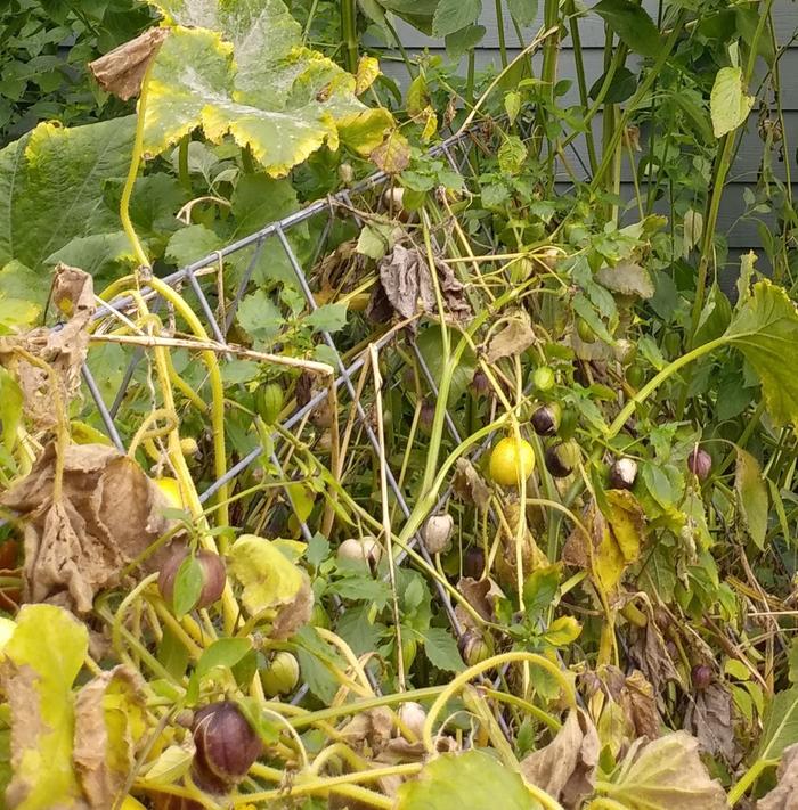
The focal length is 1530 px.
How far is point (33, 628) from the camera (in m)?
0.95
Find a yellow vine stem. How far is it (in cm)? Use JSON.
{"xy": [216, 394], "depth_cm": 116.5}
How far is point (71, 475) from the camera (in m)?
1.07
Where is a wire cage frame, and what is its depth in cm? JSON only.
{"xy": [342, 367], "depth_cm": 141.3}
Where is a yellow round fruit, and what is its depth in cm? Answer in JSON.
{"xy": [512, 461], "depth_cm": 150.9}
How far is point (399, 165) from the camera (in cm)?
160.2
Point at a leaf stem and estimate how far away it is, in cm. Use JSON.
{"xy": [661, 379], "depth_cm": 167.5}
